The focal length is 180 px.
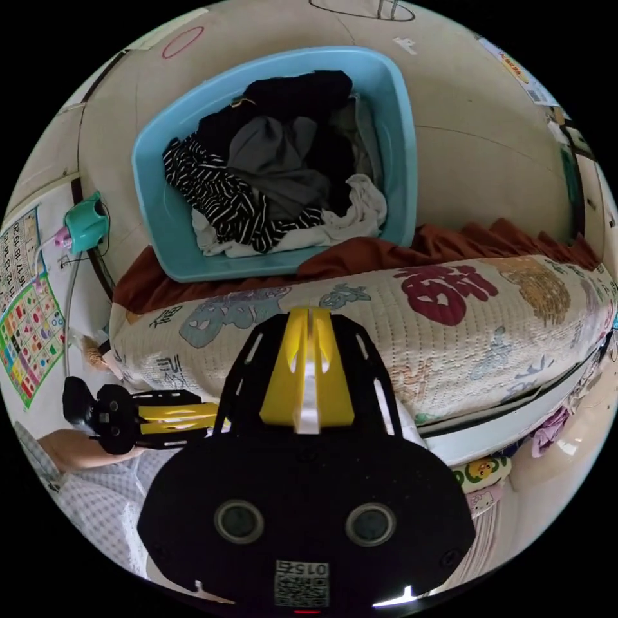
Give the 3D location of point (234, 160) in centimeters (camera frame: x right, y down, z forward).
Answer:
(-17.3, -35.3, 30.0)

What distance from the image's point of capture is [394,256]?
11.59 inches

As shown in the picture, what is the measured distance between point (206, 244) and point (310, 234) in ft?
1.072

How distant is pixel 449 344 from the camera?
17.9 cm

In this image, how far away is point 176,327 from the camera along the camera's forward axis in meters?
0.290

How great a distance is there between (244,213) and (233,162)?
13.1 centimetres

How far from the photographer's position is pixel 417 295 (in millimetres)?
209

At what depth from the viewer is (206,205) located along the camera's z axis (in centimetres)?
38.6

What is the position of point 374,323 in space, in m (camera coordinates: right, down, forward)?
(0.073, 0.008, 0.199)

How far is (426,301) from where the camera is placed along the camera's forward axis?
0.201 m

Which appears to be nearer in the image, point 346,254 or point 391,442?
point 391,442

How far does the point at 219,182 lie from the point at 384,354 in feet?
1.712

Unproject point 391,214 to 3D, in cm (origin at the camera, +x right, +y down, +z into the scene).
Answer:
(17.9, -22.3, 34.0)

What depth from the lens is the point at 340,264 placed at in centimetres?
32.5

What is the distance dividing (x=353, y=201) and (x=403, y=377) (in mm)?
424

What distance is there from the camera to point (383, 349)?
0.189 metres

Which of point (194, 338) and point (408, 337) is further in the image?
point (194, 338)

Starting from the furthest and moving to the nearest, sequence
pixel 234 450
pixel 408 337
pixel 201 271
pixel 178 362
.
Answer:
pixel 201 271 → pixel 178 362 → pixel 408 337 → pixel 234 450

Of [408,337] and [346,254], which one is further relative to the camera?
[346,254]

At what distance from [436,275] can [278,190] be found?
15.23 inches

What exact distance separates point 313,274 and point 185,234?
0.436 meters

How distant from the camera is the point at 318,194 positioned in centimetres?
40.0

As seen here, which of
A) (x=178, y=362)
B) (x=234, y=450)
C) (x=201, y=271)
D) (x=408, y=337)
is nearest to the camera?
(x=234, y=450)
